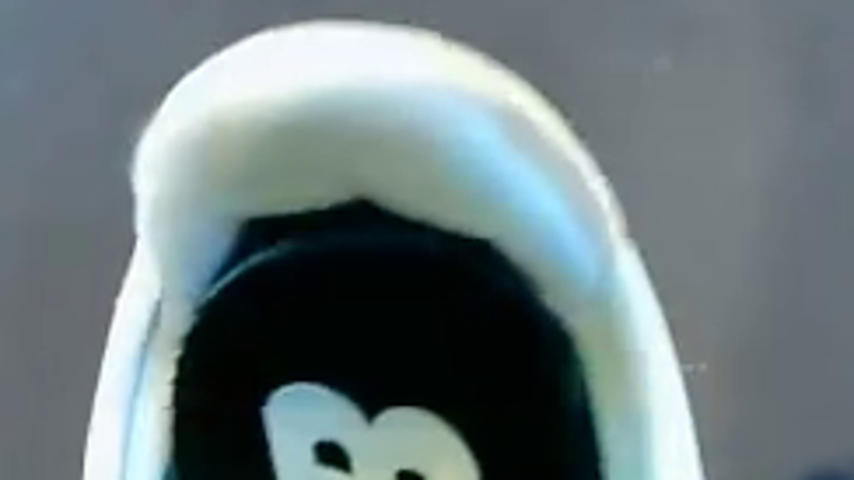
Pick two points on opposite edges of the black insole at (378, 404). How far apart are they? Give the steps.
Physical size ≈ 5.5 cm
Endpoints: (177, 403), (590, 407)
Size in the image = √((590 − 177)² + (407 − 403)²) = 413 px
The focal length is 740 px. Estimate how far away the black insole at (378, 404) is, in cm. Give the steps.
Depth = focal length × physical size / size in the image = 740 × 5.5 / 413 = 9.9 cm
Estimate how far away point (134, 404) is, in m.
0.095
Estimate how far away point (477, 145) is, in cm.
7.0
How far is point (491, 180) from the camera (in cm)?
7.3
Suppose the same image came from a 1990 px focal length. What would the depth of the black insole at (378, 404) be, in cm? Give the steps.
Depth = focal length × physical size / size in the image = 1990 × 5.5 / 413 = 26.5 cm
